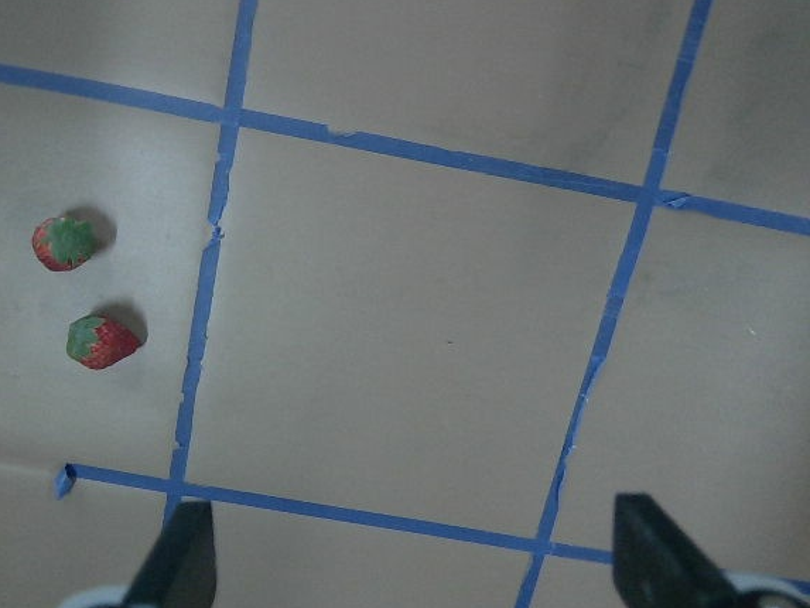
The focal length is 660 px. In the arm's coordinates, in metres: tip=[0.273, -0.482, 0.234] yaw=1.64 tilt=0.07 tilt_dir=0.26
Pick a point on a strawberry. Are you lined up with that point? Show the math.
Strawberry: at (101, 341)
Spot straight below the gripper: (378, 304)
Offset right in the image: about -0.156 m
Offset up in the image: about -0.011 m
Image right, in the arm's axes = (cos(yaw), sin(yaw)) = (cos(1.64), sin(1.64)) = (-0.069, 0.998)
Image up, in the arm's axes = (-sin(yaw), cos(yaw)) = (-0.998, -0.069)
Move = offset right * image right + offset up * image up = -0.156 * (-0.069, 0.998) + (-0.011) * (-0.998, -0.069) = (0.022, -0.155) m
New position = tip + move = (0.273, -0.482) + (0.022, -0.155) = (0.295, -0.637) m
Distance to move = sqrt(0.022^2 + (-0.155)^2) = 0.157 m
Lined up (within 0.02 m)? 0.157 >= 0.02, so no
